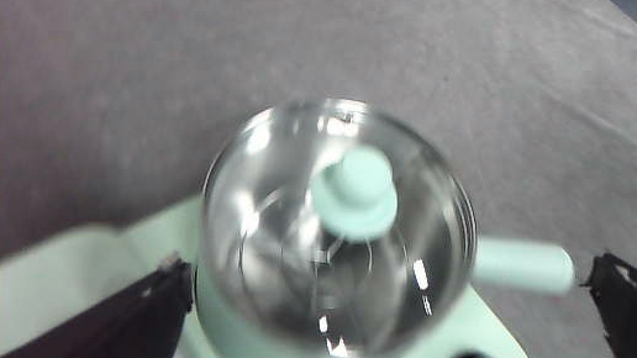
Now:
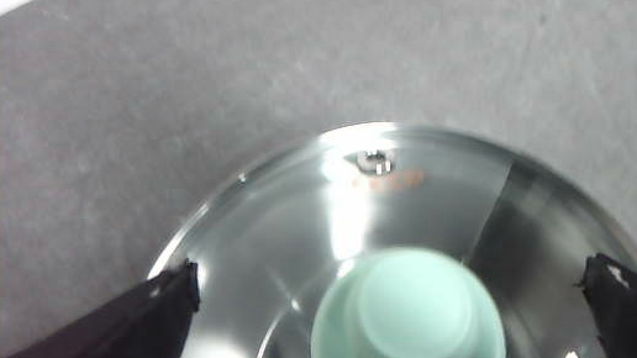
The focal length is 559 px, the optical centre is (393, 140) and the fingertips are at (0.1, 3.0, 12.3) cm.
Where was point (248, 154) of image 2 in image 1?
[228, 123]
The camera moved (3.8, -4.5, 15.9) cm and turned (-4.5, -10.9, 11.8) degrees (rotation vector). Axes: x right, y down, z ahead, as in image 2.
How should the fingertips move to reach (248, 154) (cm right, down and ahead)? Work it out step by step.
Match in image 1: (228, 123)
Lens distortion: small
With the camera's turn undone = (228, 123) rotated by (4.5, 10.9, -11.8) degrees = (333, 103)
Shift in x = 333 - 248 = 85 px
Pixels from centre = 333 - 393 = -60 px
Depth = (focal length · move right - pixels from centre · move ahead) / shift = (559 · 3.8 - (-60) · 15.9) / 85 = (2124.2 - (-954)) / 85 = 3078.2 / 85 = 36.2 cm
Right of the camera = (x - centre x) · depth / focal length = (248 - 393) · 36.2 / 559 = -9.4 cm
Down from the camera = (y - centre y) · depth / focal length = (154 - 140) · 36.2 / 559 = 0.9 cm
From the fingertips = (right, down, depth) - fingertips = (-9.4, 0.9, 36.2) - (0.1, 3.0, 12.3) = (-9.5, -2.1, 23.9) cm
Would the fingertips close on that exact spot? no
